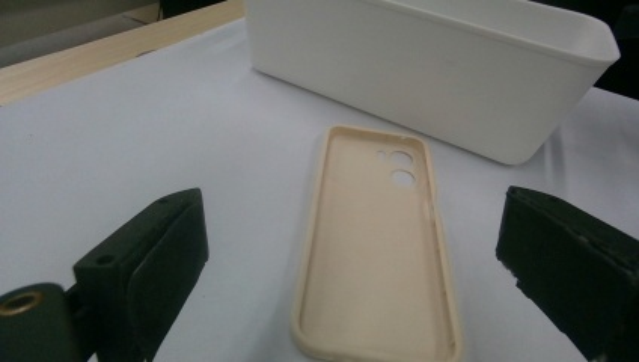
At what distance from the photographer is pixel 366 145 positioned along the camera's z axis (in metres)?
0.26

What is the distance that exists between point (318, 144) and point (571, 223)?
19.5 centimetres

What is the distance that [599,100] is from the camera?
1.213 ft

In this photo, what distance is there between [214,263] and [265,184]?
0.209 ft

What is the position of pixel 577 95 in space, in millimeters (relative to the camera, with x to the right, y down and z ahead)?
(166, -55, 209)

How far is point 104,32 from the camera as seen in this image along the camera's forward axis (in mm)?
1339

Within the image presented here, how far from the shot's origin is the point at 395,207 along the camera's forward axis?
0.22 metres

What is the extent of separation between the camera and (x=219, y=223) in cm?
19.2

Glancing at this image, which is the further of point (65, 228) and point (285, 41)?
point (285, 41)

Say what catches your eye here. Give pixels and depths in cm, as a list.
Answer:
- white bin [443, 64]: 22.8 cm
- beige phone case [377, 249]: 19.2 cm

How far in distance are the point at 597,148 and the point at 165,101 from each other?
383mm

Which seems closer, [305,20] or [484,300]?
[484,300]

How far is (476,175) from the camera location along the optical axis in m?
0.25

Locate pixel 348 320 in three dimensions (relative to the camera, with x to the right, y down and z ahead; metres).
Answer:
(0.014, 0.068, 0.161)

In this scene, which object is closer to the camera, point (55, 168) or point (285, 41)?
point (55, 168)

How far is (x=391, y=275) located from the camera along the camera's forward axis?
18.1cm

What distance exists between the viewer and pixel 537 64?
0.658ft

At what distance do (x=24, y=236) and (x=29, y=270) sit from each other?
0.077 feet
